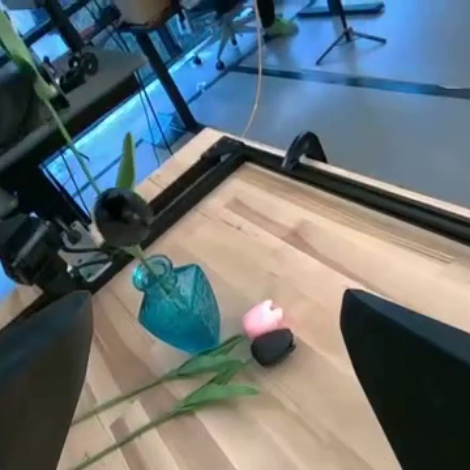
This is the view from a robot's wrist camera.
how far left-right is the vase located at (178, 303) relative to the hand Left: 0.6 inches.
What is the forward (approach-axis) distance from the jaw tips to the vase located at (178, 303)? Approx. 11.2 inches.
